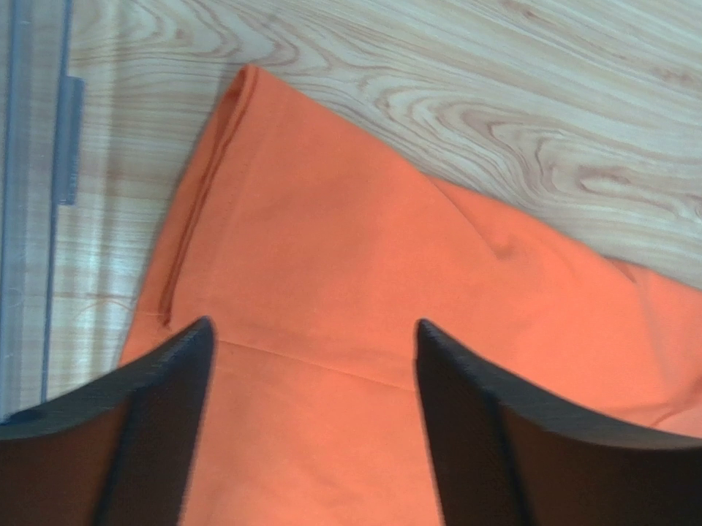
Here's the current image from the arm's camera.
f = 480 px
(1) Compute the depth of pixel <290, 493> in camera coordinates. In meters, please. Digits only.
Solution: 0.288
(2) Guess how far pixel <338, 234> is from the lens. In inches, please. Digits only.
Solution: 10.4
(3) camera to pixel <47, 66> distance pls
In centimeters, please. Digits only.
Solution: 19.2
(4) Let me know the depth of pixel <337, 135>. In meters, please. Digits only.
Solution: 0.252
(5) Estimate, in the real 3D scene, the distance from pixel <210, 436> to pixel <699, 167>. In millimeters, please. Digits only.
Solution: 400
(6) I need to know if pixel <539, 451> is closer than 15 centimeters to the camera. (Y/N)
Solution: Y
